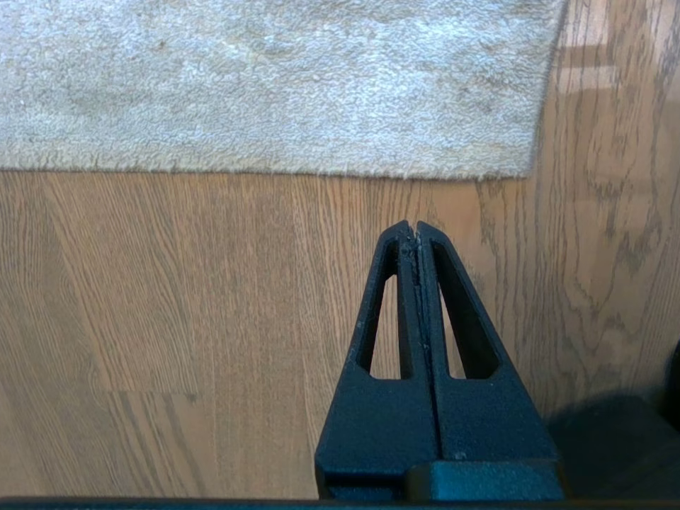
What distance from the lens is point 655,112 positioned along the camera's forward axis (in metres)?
0.404

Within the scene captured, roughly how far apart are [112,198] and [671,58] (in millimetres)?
555

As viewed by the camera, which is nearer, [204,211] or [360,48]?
[360,48]

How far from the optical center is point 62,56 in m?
0.434

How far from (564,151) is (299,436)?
0.467 metres

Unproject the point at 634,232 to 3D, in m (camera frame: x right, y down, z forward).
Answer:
(0.304, -0.023, 0.450)

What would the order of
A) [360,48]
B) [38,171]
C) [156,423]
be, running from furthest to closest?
[156,423] > [38,171] > [360,48]

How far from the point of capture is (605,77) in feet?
1.305

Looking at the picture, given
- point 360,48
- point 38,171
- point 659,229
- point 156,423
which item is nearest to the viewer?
point 360,48

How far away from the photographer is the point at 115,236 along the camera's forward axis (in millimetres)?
514

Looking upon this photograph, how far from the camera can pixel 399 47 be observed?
15.53 inches

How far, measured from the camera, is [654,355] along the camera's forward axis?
1.651 ft

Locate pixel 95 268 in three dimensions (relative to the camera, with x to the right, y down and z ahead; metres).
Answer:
(-0.274, 0.015, 0.533)

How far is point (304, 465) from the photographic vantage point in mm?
620

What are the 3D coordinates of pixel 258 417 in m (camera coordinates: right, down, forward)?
(-0.104, 0.211, 0.595)

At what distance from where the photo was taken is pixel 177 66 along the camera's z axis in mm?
426

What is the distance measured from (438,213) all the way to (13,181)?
1.455ft

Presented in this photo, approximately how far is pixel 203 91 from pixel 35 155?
0.191 metres

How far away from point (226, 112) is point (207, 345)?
27.5cm

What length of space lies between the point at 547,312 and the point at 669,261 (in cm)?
13.6

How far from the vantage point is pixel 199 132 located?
447mm

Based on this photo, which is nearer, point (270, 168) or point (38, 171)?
point (270, 168)

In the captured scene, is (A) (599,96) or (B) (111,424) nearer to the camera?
(A) (599,96)
